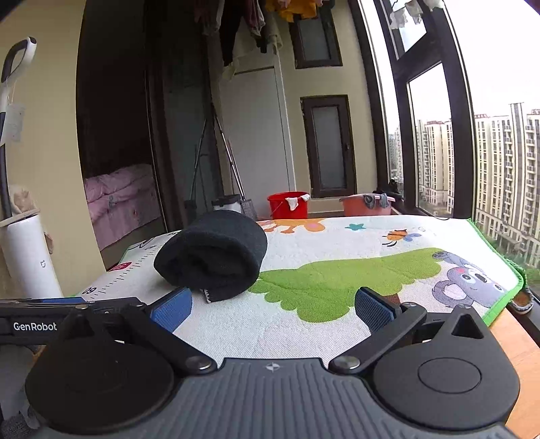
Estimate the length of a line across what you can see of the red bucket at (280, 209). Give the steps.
Physical size ≈ 30.5 cm
Edges: (270, 205), (307, 205)
Size in pixels = 307 − 270 = 37 px
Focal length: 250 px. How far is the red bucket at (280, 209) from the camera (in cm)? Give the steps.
Distance from the camera = focal length × physical size / size in pixels = 250 × 30.5 / 37 = 206.1 cm
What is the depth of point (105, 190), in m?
1.510
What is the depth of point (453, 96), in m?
0.743
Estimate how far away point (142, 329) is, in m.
0.070
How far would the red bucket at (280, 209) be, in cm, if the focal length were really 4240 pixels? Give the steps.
Distance from the camera = focal length × physical size / size in pixels = 4240 × 30.5 / 37 = 3495.1 cm
